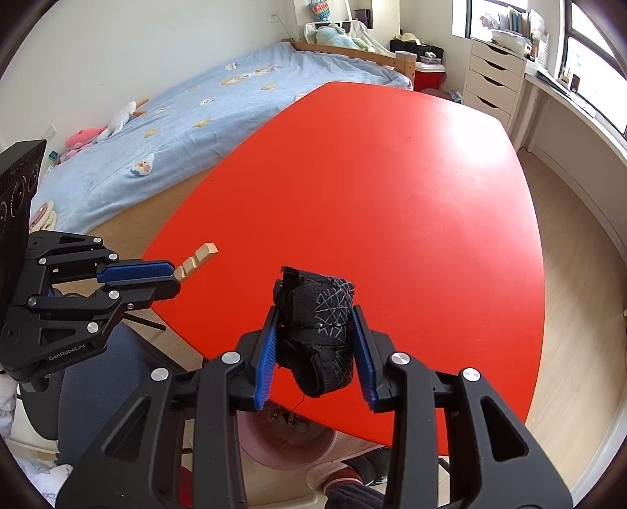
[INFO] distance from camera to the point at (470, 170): 12.3 inches
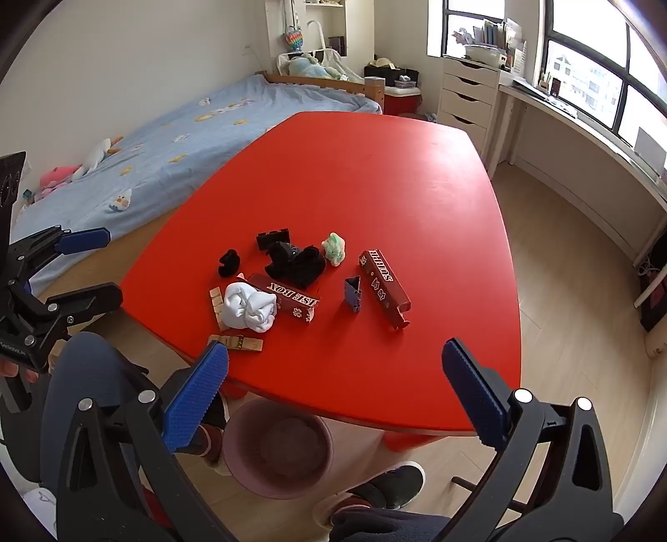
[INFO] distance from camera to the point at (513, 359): 7.8 inches
